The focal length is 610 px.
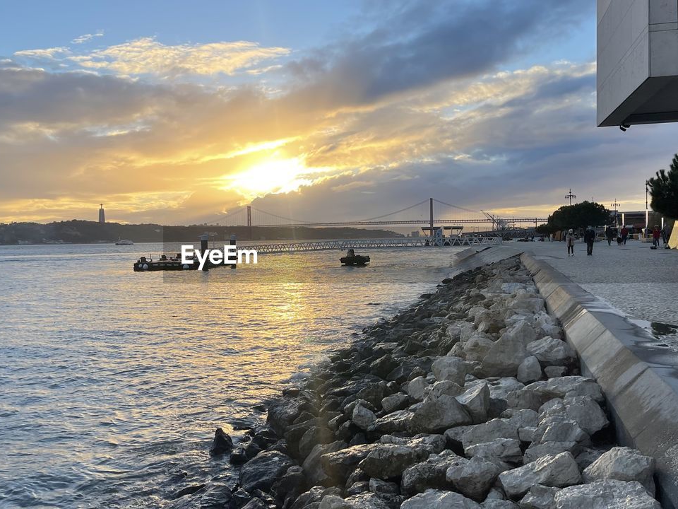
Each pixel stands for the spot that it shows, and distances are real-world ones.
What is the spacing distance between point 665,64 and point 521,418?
13.5 m

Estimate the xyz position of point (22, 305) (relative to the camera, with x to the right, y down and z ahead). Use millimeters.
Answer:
(-13350, 2161, 24690)

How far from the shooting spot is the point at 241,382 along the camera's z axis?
10.1 meters

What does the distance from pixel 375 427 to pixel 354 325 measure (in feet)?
34.9

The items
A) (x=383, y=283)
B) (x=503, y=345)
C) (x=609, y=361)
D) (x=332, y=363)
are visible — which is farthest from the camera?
(x=383, y=283)

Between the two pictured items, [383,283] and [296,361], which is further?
[383,283]

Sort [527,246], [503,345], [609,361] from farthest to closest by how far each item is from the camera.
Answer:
[527,246]
[503,345]
[609,361]

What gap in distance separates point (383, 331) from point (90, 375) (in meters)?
6.29

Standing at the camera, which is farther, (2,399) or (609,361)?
(2,399)

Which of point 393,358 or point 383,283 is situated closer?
point 393,358

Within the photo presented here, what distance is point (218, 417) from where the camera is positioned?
811cm

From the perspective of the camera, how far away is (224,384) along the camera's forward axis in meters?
9.92

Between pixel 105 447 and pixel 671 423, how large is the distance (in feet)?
19.5

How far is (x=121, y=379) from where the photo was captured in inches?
412

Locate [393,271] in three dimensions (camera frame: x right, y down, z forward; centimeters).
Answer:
(384, 123, 4329)

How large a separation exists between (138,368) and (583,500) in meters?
9.57

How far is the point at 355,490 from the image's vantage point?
14.9 ft

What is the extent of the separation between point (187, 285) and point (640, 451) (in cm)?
3352

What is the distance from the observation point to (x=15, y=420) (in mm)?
8335

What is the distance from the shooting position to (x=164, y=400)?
9.06m

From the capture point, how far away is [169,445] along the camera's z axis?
23.1ft

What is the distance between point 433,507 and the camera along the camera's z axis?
3.78 metres

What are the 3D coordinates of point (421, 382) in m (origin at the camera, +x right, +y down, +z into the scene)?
(0.91, 1.43, 6.83)
